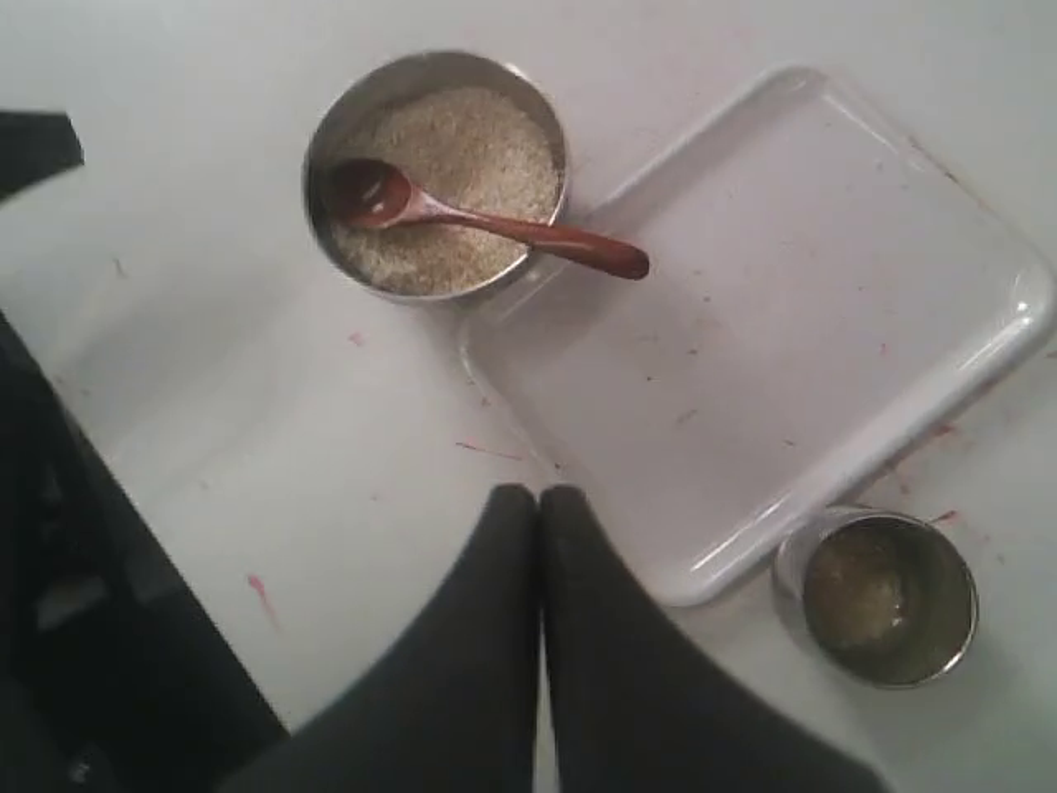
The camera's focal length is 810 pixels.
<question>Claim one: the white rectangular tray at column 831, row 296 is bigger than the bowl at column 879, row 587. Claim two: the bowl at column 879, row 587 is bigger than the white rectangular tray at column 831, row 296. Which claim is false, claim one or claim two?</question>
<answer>claim two</answer>
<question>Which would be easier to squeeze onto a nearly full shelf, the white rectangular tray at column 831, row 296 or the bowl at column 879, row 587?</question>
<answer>the bowl</answer>
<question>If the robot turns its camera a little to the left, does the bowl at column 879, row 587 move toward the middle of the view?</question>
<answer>no</answer>
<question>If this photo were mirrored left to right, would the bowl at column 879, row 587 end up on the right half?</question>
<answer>no</answer>
